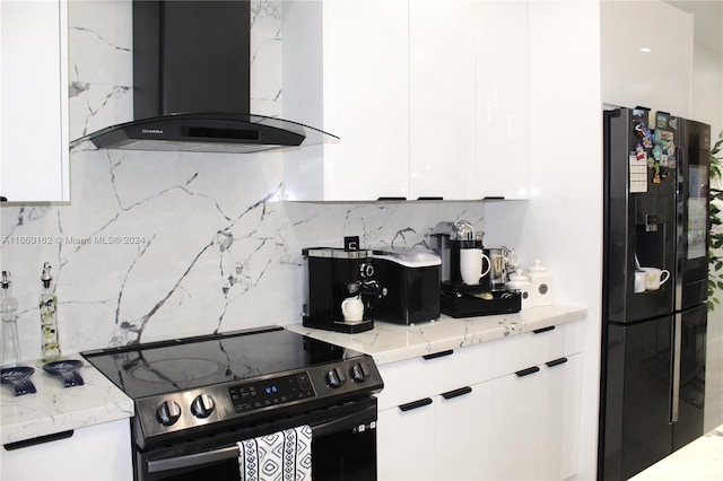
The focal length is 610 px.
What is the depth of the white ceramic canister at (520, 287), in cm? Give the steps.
Edges: (511, 272), (531, 306)
Real span ≈ 18.7 cm
Span in the image = √((531 − 511)² + (306 − 272)²) = 39 px
Distance = focal length × real span / span in the image = 610 × 18.7 / 39 = 292.5 cm
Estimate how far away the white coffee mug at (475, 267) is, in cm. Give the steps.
Edges: (474, 248), (474, 285)
Real span ≈ 17.4 cm
Span in the image = 285 − 248 = 37 px
Distance = focal length × real span / span in the image = 610 × 17.4 / 37 = 286.9 cm
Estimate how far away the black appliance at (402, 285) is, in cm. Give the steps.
Edges: (407, 247), (407, 325)
Real span ≈ 32.6 cm
Span in the image = 325 − 247 = 78 px
Distance = focal length × real span / span in the image = 610 × 32.6 / 78 = 254.9 cm
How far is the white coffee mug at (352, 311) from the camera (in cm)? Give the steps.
Edges: (352, 296), (352, 323)
Real span ≈ 10.8 cm
Span in the image = 323 − 296 = 27 px
Distance = focal length × real span / span in the image = 610 × 10.8 / 27 = 244.0 cm
